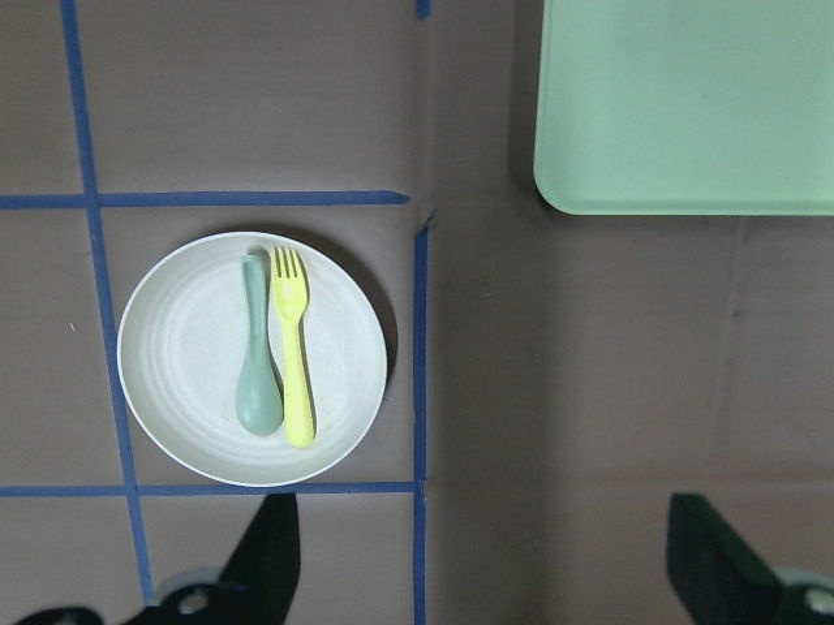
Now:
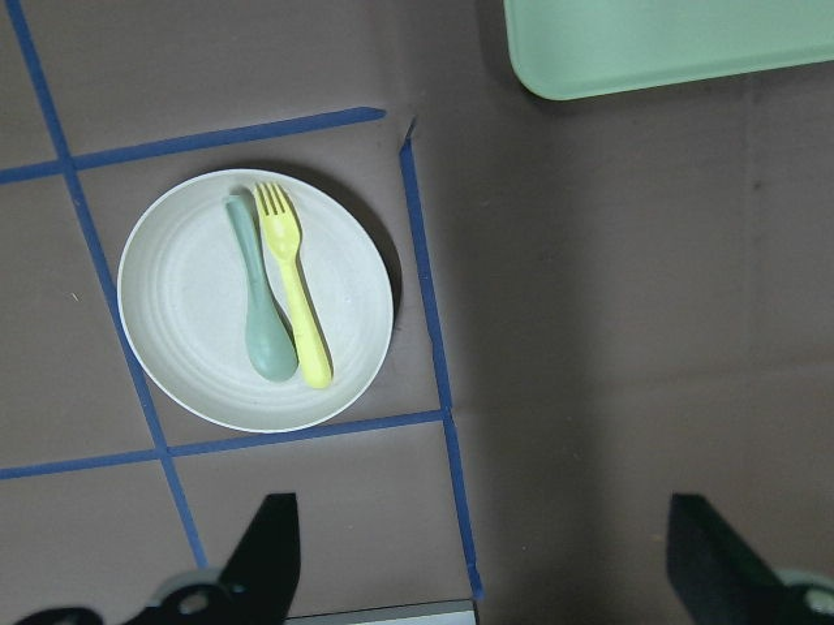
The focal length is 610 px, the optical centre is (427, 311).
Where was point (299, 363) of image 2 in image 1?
[284, 421]
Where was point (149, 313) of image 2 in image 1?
[144, 355]
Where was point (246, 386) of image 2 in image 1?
[228, 433]
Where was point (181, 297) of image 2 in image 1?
[176, 343]
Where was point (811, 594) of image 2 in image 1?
on the gripper
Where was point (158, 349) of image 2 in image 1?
[148, 391]
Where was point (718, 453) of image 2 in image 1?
hidden
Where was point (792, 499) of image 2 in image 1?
hidden
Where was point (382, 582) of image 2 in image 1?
out of view
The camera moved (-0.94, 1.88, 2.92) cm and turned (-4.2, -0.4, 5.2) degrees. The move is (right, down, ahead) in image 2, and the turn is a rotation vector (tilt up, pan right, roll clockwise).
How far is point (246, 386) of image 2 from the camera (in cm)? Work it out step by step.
Same point in image 1: (228, 433)
Lens distortion: small
With the camera's turn undone = (228, 433) rotated by (4.2, 0.4, -5.2) degrees = (245, 404)
Parallax in y = 404 - 386 = 18 px
Pixels from centre = 404 - 311 = 93 px
Depth = (focal length * move down - pixels from centre * move ahead) / parallax = (610 * 1.88 - 93 * 2.92) / 18 = (1146.8 - 271.56) / 18 = 875.24 / 18 = 48.6 cm
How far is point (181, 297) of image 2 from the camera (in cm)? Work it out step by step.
Same point in image 1: (176, 343)
Lens distortion: small
With the camera's turn undone = (176, 343) rotated by (4.2, 0.4, -5.2) degrees = (183, 321)
Parallax in y = 321 - 297 = 24 px
Pixels from centre = 321 - 311 = 10 px
Depth = (focal length * move down - pixels from centre * move ahead) / parallax = (610 * 1.88 - 10 * 2.92) / 24 = (1146.8 - 29.2) / 24 = 1117.6 / 24 = 46.6 cm
